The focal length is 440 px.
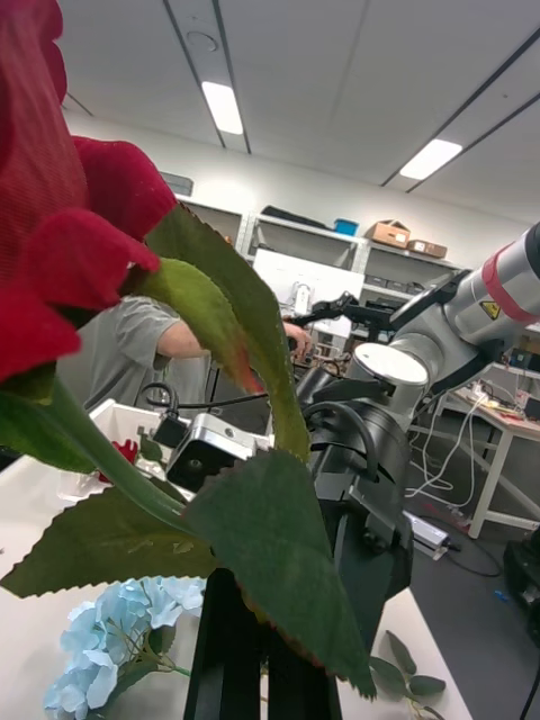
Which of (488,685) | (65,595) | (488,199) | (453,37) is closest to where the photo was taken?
(65,595)

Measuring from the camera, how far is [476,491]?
3108 mm

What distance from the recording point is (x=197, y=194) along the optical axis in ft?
18.21

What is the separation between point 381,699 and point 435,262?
5483 millimetres

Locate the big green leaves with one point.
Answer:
(271, 540)

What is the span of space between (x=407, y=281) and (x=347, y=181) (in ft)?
4.90

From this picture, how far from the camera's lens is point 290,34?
3047mm

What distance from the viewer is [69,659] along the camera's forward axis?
46.1 centimetres

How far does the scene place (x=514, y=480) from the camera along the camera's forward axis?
11.562 ft

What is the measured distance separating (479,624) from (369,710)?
174.2 centimetres

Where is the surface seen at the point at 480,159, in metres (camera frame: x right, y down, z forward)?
(2.102, -1.986, 4.308)

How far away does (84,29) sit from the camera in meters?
3.51

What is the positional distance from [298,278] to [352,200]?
10.579ft

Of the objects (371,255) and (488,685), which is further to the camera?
(371,255)

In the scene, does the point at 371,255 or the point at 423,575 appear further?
the point at 371,255

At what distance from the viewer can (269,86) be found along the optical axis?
149.39 inches

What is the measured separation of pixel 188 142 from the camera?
5.50 m

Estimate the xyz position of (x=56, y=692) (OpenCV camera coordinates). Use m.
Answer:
(-0.201, 0.317, 0.416)
